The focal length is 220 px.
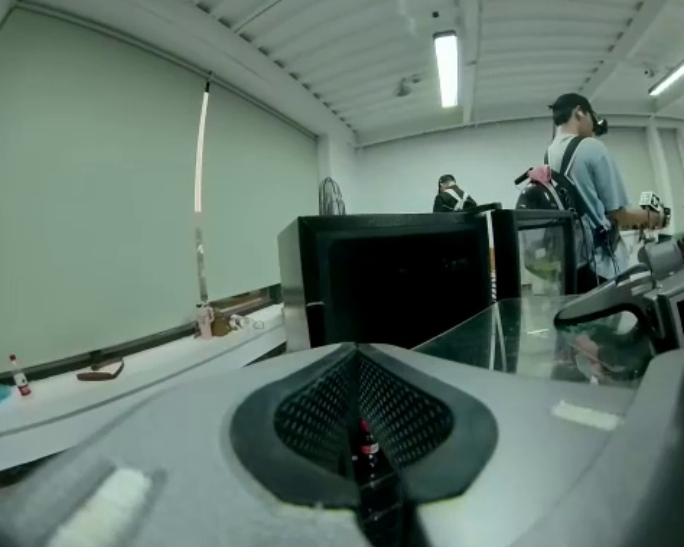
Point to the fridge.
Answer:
[393, 280]

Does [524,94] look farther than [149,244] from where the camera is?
Yes

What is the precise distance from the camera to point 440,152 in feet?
9.837

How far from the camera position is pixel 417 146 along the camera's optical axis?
314.1cm

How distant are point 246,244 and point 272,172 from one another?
86.2 cm

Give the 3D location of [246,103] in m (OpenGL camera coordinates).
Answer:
(-0.996, 1.670, -1.683)

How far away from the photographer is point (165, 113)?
3.570 ft

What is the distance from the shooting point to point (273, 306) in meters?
2.169

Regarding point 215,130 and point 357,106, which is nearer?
point 215,130

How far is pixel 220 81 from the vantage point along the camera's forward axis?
1.364 meters

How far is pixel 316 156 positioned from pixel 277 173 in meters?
0.947

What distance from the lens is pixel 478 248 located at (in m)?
0.389

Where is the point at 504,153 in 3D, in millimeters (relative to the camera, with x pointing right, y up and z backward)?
(2557, 1804, -2565)

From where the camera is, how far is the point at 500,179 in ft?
8.782

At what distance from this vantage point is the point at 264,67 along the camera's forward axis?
4.891 ft

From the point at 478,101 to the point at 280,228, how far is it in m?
3.368

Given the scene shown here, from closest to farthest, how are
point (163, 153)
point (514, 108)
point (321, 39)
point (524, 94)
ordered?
1. point (163, 153)
2. point (321, 39)
3. point (524, 94)
4. point (514, 108)

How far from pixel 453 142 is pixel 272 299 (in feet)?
11.692
